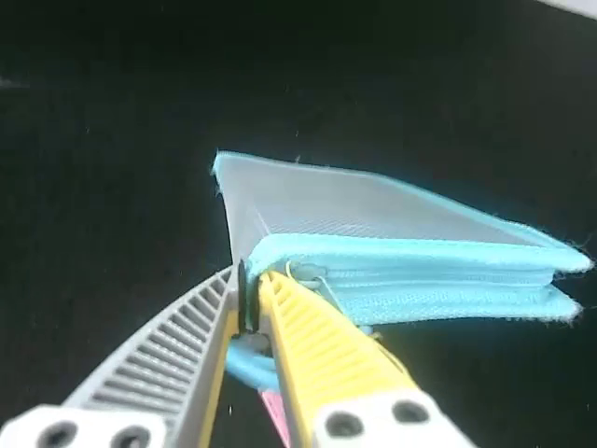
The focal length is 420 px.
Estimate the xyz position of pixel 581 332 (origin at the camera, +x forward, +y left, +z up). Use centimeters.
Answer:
(34.2, -23.0, -8.9)

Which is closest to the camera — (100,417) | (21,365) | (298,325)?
(100,417)

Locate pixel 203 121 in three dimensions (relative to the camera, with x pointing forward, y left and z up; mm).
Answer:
(361, 81, 86)

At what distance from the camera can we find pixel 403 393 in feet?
0.265

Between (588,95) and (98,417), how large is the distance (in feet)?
1.635

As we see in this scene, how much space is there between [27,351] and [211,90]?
0.247 m

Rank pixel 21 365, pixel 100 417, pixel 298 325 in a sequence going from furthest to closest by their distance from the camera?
pixel 21 365
pixel 298 325
pixel 100 417

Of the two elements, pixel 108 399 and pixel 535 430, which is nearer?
pixel 108 399

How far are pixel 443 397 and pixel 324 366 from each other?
0.262 meters

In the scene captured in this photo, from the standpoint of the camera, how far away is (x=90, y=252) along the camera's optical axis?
317mm

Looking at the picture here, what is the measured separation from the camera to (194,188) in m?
0.342

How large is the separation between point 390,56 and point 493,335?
0.874ft

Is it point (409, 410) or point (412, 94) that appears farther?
point (412, 94)

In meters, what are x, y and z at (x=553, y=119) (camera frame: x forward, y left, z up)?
(0.404, -0.244, 0.099)

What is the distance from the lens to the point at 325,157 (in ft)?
1.195

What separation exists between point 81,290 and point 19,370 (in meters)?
0.064

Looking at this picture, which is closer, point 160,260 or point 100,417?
point 100,417

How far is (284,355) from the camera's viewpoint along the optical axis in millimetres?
101

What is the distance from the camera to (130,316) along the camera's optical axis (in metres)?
0.306

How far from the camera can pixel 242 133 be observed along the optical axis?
362 mm

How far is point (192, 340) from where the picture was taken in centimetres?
10.1

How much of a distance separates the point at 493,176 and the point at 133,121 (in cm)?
31.6

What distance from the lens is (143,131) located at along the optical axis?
352 mm
